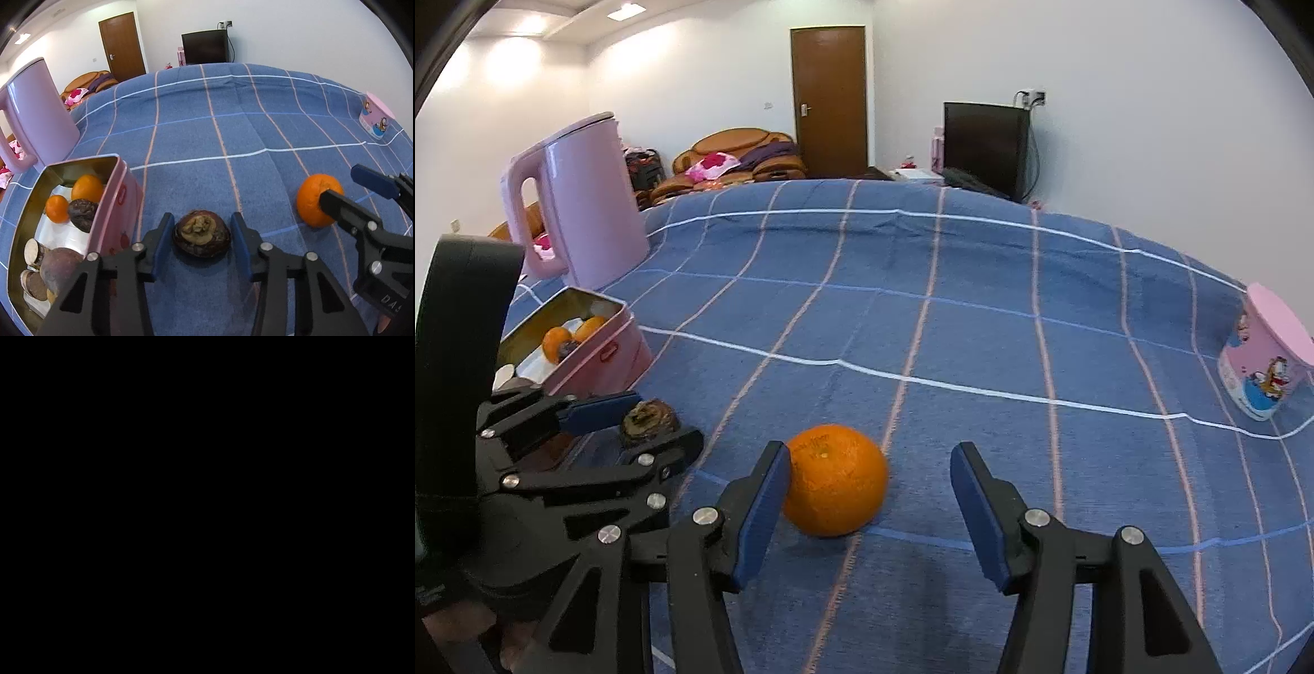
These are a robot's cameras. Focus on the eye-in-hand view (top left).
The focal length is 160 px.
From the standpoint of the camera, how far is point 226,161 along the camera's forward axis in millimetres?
165

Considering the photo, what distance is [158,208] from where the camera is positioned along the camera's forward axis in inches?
5.38

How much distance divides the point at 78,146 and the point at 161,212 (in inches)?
9.46

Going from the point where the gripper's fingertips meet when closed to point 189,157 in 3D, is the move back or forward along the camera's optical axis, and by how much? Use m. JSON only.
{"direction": "forward", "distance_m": 0.043}

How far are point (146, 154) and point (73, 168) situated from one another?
0.311 feet

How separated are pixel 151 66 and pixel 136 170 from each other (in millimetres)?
3964

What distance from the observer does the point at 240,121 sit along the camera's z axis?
21.3 centimetres

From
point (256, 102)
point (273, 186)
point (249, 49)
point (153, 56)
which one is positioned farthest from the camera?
point (153, 56)

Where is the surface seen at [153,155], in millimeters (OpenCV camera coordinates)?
(-58, -25, 182)

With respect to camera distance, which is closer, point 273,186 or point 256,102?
point 273,186

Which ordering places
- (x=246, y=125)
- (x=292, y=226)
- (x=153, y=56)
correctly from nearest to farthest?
(x=292, y=226), (x=246, y=125), (x=153, y=56)

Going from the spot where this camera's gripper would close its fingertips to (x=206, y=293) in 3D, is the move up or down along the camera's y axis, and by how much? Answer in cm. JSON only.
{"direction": "down", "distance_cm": 4.6}

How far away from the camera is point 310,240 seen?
0.101 meters

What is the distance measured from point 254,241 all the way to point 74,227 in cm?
17.6

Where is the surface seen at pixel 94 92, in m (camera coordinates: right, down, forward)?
(-1.980, -1.538, 2.098)

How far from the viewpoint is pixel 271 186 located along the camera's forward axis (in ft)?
0.457

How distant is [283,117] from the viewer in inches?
8.64

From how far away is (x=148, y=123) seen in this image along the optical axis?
23.4cm

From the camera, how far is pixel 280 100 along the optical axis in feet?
0.793

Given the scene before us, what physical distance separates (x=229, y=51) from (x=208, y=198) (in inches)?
64.79

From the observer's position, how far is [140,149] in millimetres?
192

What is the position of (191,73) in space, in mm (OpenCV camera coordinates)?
(-19, -190, 246)

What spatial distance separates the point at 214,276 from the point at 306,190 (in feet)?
0.319

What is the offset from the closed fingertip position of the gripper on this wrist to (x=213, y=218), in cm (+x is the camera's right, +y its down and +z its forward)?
(0.9, -0.6, -2.2)

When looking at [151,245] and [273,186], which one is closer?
[151,245]

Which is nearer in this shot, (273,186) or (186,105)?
(273,186)

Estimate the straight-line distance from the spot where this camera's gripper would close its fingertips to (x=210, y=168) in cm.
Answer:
5.4
